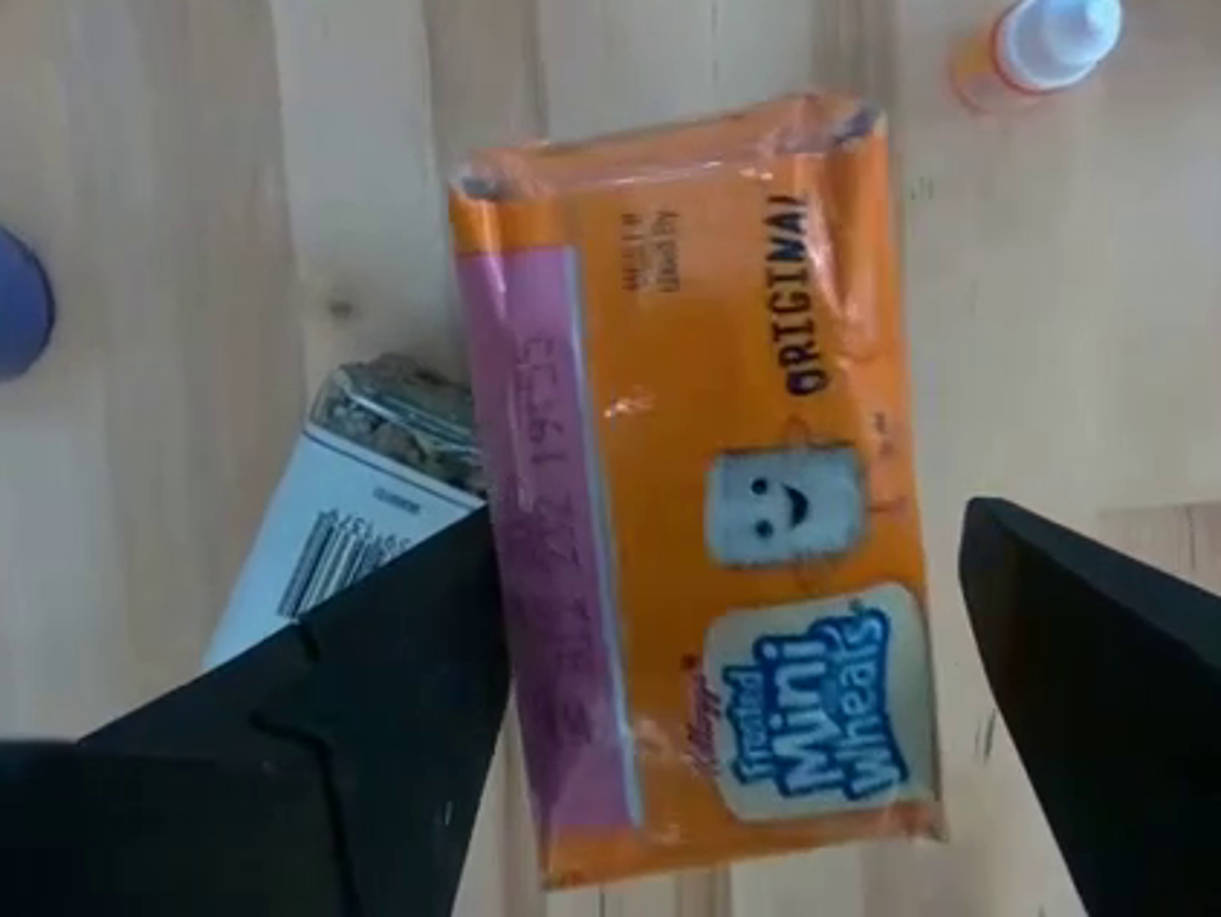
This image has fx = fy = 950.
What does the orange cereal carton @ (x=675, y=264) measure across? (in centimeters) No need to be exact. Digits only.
4
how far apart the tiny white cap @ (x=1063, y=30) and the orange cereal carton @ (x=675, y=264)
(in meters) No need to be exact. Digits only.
0.12
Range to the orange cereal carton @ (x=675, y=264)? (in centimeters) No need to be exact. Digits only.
8
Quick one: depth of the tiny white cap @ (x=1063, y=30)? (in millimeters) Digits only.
163
